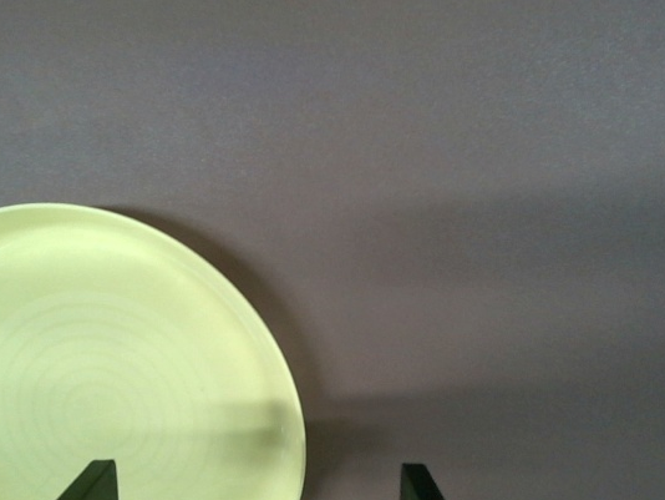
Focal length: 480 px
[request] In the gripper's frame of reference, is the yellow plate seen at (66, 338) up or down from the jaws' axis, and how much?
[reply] 4.0 cm up.
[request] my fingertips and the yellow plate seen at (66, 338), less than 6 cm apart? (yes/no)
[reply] No.
